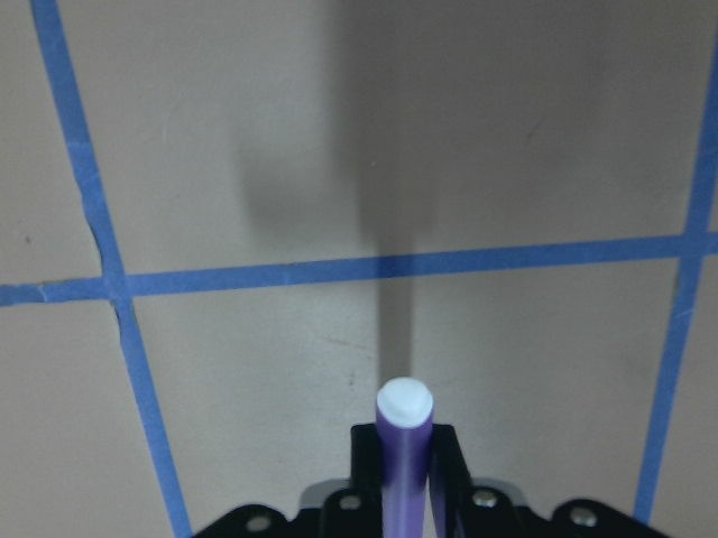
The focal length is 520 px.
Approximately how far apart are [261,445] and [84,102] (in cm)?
16.9

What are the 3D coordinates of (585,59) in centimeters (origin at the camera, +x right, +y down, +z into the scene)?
(8.1, -7.7, 19.0)

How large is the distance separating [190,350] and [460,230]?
0.130 metres

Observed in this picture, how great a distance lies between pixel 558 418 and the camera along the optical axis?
251 mm

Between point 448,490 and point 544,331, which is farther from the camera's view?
point 544,331

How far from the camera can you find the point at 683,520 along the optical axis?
0.279 meters

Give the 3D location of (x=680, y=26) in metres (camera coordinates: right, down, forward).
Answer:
(0.114, -0.088, 0.186)

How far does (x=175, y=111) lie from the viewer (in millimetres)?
194

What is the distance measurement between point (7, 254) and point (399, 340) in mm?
169

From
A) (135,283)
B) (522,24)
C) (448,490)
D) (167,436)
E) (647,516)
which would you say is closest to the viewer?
(448,490)

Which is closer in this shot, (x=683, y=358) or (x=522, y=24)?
(x=522, y=24)

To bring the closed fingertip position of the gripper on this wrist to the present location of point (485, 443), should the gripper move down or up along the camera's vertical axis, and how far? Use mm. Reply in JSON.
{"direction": "down", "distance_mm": 27}

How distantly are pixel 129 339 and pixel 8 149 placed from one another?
0.089m

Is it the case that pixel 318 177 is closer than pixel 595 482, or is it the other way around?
pixel 318 177

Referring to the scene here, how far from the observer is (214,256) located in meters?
0.217

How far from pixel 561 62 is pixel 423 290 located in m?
0.103

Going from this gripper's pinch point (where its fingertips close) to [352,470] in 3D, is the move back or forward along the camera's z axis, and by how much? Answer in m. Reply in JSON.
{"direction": "back", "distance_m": 0.033}

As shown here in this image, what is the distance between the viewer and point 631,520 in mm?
103

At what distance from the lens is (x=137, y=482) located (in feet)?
0.855

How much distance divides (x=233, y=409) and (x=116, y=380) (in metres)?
0.055

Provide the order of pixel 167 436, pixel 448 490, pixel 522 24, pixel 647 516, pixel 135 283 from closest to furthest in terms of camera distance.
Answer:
pixel 448 490
pixel 522 24
pixel 135 283
pixel 167 436
pixel 647 516

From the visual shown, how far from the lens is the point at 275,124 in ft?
0.646

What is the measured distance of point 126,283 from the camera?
0.220 m

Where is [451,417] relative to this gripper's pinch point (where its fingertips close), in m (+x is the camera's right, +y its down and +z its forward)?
(0.031, 0.013, 0.090)

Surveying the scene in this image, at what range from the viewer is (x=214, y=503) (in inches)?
10.52

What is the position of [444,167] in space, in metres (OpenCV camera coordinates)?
(0.032, -0.041, 0.204)

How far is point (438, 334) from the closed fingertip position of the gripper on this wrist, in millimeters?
81
